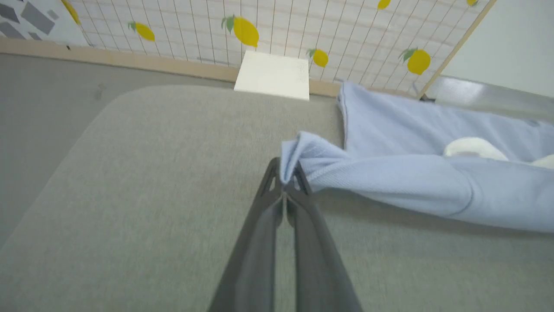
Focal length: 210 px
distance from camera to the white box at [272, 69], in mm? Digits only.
689
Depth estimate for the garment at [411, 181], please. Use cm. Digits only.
15.2
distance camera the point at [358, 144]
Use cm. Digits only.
23.8
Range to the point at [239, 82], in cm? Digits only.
62.2
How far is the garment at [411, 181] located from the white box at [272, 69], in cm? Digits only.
61.7
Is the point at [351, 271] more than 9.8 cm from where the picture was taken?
yes
